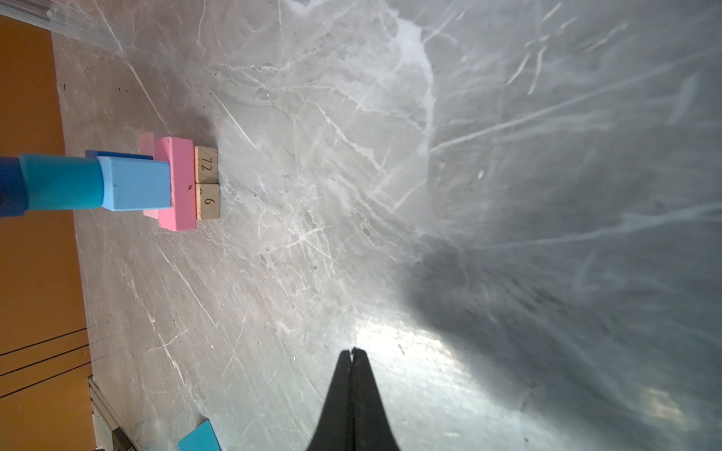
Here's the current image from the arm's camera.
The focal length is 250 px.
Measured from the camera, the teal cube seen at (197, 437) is 23 centimetres away.
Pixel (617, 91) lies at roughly 7 centimetres from the camera.
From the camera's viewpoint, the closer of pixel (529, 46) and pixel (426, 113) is pixel (529, 46).
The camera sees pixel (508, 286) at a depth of 9 centimetres.
